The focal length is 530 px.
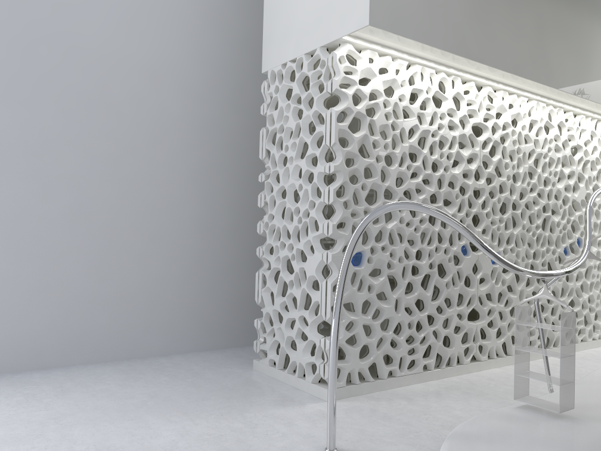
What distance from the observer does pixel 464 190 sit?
574cm

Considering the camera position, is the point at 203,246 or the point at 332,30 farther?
the point at 203,246

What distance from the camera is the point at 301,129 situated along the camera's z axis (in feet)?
16.3

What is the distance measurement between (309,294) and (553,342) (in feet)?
12.0

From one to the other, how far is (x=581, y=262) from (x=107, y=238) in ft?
15.0

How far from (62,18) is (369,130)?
11.0 ft

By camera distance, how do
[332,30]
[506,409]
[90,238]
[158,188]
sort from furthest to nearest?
[158,188], [90,238], [332,30], [506,409]

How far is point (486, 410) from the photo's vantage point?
4389 mm

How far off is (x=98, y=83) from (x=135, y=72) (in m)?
0.44

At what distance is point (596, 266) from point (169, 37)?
6273mm

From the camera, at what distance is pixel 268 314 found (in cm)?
536

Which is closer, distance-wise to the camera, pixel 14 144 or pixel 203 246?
pixel 14 144

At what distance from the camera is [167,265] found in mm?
6042

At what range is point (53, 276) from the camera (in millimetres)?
5349

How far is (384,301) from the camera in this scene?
4949mm

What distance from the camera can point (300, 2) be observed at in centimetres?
504

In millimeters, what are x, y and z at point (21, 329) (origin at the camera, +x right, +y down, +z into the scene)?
(-2736, 1013, 5175)

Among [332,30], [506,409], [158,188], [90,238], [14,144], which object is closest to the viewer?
[506,409]

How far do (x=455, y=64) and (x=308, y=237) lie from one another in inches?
91.2

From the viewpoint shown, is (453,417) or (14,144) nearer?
(453,417)

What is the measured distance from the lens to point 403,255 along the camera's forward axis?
5.03 meters

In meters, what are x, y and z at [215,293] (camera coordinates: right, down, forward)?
(-1.03, 0.82, 6.39)

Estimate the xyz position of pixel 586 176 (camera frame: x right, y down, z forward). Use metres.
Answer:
(3.81, -0.65, 7.06)
